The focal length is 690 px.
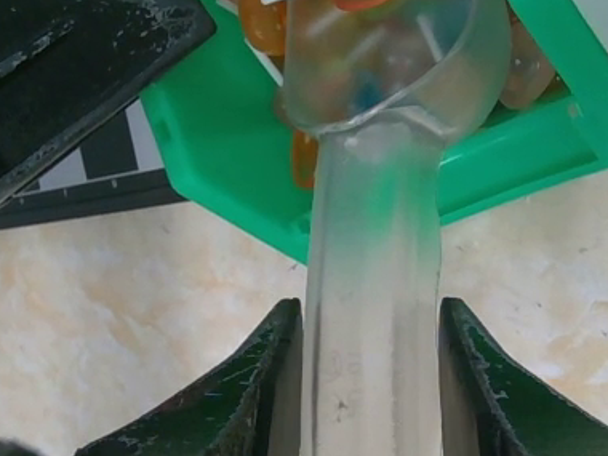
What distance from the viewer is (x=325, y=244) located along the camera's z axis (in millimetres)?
145

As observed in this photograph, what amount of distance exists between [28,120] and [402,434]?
12.1cm

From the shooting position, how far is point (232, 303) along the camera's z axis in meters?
0.314

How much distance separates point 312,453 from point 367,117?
0.244ft

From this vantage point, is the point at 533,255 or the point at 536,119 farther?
the point at 533,255

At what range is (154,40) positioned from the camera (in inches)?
7.39

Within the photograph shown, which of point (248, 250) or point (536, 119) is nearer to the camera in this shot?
point (536, 119)

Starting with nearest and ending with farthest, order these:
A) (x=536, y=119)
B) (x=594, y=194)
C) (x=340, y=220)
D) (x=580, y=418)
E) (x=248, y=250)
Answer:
(x=580, y=418) → (x=340, y=220) → (x=536, y=119) → (x=594, y=194) → (x=248, y=250)

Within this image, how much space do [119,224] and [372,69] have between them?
21.4cm

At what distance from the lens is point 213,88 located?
218 mm

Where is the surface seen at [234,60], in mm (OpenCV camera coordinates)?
(-22, -54, 226)

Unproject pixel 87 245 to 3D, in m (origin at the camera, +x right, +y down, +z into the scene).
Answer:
(-0.109, 0.009, 0.370)

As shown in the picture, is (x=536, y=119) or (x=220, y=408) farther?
(x=536, y=119)

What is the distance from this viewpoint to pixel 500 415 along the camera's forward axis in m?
0.083

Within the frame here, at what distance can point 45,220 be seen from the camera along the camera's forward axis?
0.351m

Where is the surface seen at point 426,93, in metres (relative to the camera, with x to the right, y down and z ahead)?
(0.028, -0.031, 0.157)

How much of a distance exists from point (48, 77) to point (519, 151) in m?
0.122

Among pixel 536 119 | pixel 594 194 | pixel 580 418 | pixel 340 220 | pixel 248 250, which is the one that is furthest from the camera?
pixel 248 250

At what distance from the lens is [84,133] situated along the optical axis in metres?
0.186

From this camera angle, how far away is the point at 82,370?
1.292 feet

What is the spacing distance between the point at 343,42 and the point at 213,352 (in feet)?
0.623

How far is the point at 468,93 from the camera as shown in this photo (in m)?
0.163
